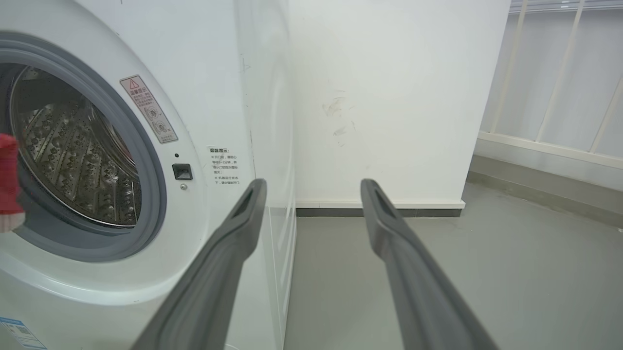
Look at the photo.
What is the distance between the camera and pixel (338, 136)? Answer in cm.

~91.2 centimeters

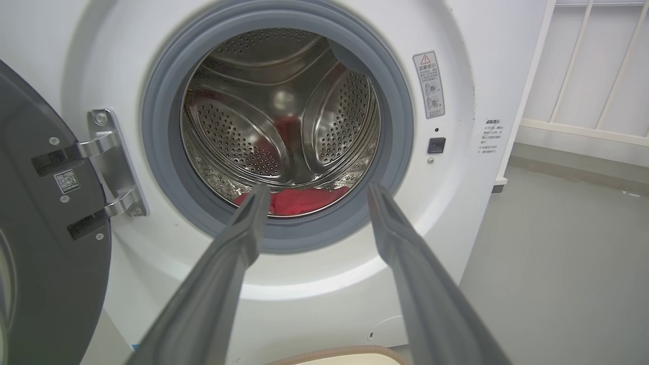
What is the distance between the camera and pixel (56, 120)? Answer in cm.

~22.9 centimeters

